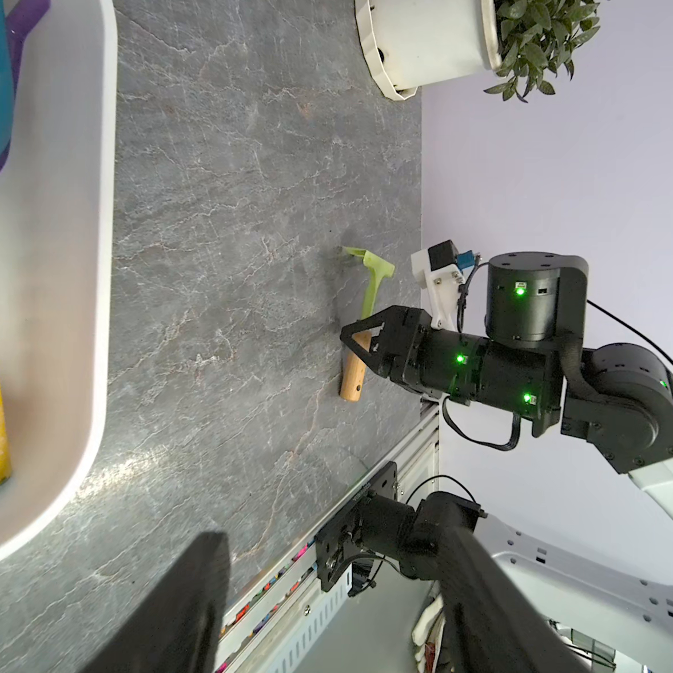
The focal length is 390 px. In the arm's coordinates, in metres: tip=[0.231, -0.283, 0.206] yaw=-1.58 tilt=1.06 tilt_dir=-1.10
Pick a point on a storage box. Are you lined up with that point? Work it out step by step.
Storage box: at (104, 231)
Spot straight below the gripper: (70, 448)
Offset right in the picture ≈ 0.011 m
Offset up in the picture ≈ 0.087 m
Picture right, in the arm's axes = (cos(yaw), sin(yaw)) = (cos(-1.58), sin(-1.58)) = (-0.009, -1.000)
Picture up, in the arm's axes = (-sin(yaw), cos(yaw)) = (1.000, -0.009)
Move = offset right × picture right + offset up × picture up = 0.011 × (-0.009, -1.000) + 0.087 × (1.000, -0.009) = (0.087, -0.012) m
Target = tip + move = (0.231, -0.283) + (0.087, -0.012) = (0.318, -0.295) m
Length of the move = √(0.087² + (-0.012)²) = 0.088 m
Lined up (within 0.02 m)? 0.088 ≥ 0.02, so no
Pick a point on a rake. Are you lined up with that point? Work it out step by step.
Rake: at (372, 291)
Spot straight below the gripper: (70, 448)
Offset right in the picture ≈ 0.317 m
Offset up in the picture ≈ 0.075 m
Picture right, in the arm's axes = (cos(yaw), sin(yaw)) = (cos(-1.58), sin(-1.58)) = (-0.009, -1.000)
Picture up, in the arm's axes = (-sin(yaw), cos(yaw)) = (1.000, -0.009)
Move = offset right × picture right + offset up × picture up = 0.317 × (-0.009, -1.000) + 0.075 × (1.000, -0.009) = (0.072, -0.318) m
Target = tip + move = (0.231, -0.283) + (0.072, -0.318) = (0.303, -0.601) m
Length of the move = √(0.072² + (-0.318)²) = 0.326 m
Lined up (within 0.02 m)? 0.326 ≥ 0.02, so no
